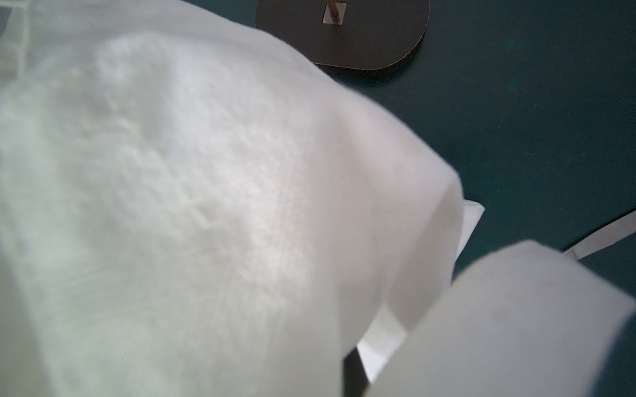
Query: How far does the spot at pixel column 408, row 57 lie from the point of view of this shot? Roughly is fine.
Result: I'd estimate 26 cm.
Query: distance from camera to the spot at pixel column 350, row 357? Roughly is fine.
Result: I'd estimate 7 cm.
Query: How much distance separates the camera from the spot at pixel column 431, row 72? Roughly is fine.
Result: 26 cm, roughly.
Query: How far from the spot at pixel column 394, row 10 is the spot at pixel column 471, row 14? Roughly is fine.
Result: I'd say 9 cm.
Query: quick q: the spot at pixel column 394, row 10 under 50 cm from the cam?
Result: yes
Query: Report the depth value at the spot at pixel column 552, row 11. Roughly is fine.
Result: It's 24 cm away.
